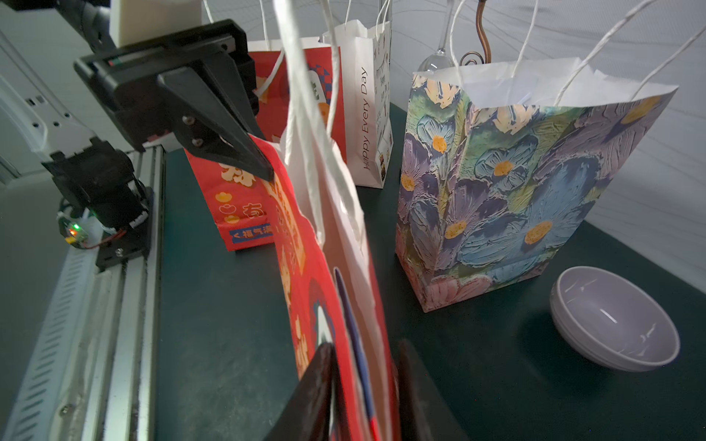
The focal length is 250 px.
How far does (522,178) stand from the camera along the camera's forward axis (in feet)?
0.804

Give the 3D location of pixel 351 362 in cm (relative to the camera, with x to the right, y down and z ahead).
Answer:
(-0.3, 4.1, 7.5)

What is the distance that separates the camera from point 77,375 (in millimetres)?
296

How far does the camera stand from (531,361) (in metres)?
0.315

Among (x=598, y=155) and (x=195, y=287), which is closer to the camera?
(x=598, y=155)

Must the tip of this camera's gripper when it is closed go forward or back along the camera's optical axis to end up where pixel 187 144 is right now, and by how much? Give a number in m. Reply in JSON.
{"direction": "forward", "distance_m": 0.100}

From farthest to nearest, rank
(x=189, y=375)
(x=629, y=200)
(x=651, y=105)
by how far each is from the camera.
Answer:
1. (x=629, y=200)
2. (x=189, y=375)
3. (x=651, y=105)

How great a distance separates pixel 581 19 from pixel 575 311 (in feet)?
1.508

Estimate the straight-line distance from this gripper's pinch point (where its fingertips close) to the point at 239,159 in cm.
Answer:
15.6

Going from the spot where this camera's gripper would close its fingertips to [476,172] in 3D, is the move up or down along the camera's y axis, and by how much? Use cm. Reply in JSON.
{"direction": "up", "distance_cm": 8.6}

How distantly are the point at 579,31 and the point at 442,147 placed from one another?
1.428ft

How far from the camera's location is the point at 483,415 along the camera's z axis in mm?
274

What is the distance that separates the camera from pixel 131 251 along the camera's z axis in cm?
41.4

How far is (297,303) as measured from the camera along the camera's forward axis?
16.7cm

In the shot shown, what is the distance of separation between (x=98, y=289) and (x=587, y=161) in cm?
65.9

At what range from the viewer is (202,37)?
18.6 cm

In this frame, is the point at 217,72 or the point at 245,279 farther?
the point at 245,279

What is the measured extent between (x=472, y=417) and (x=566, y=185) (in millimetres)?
257

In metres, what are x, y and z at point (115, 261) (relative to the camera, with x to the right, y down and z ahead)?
(-0.403, 0.072, 0.405)

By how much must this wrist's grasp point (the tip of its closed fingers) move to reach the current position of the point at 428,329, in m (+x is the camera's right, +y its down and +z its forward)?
(0.091, 0.096, 0.248)

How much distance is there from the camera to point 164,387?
0.952ft

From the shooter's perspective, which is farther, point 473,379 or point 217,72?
point 473,379

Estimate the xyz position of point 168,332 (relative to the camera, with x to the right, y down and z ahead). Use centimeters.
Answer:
(-26.1, 14.8, 33.4)

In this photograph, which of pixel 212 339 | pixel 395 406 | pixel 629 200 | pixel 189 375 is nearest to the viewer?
pixel 395 406

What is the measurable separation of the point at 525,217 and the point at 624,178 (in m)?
0.335

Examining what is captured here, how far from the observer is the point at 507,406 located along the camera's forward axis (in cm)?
28.1

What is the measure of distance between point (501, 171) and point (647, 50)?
1.294ft
